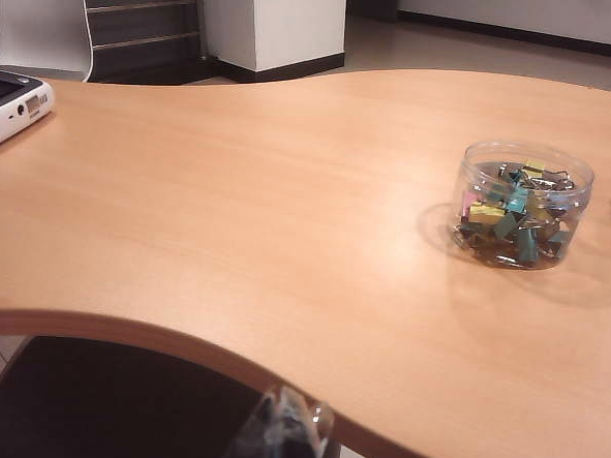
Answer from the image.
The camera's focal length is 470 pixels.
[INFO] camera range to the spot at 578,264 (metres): 0.359
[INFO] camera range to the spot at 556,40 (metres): 4.304
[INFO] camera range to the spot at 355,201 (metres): 0.441
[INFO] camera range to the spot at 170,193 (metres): 0.447
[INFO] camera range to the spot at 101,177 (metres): 0.474
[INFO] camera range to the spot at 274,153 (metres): 0.531
